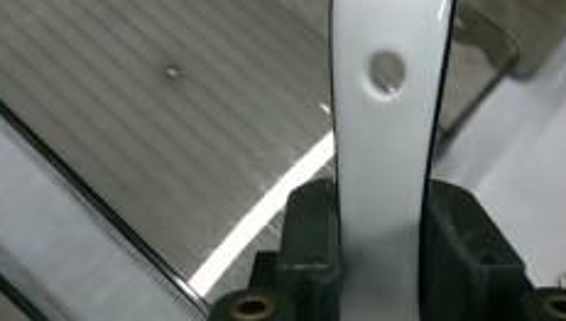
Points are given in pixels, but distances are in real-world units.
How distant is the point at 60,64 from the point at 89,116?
0.034 meters

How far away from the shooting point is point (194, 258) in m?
0.233

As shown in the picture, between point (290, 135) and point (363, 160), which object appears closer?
point (363, 160)

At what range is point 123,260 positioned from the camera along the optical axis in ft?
0.764

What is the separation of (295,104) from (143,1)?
0.101 m

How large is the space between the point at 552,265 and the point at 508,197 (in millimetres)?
39

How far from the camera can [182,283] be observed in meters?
0.229

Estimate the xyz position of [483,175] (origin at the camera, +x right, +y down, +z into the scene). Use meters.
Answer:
(0.101, 0.007, 0.260)

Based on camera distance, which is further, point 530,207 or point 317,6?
point 317,6

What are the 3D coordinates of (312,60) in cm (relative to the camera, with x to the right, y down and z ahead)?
(1.6, -5.3, 28.3)

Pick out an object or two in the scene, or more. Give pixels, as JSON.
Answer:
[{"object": "white ceramic spoon", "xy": [390, 77]}]

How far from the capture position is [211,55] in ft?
0.923

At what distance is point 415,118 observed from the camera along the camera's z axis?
0.277 feet

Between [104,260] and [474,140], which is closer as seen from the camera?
[104,260]

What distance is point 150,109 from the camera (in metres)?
0.265

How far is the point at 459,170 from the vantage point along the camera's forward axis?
260 millimetres

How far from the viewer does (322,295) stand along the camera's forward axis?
2.88 inches
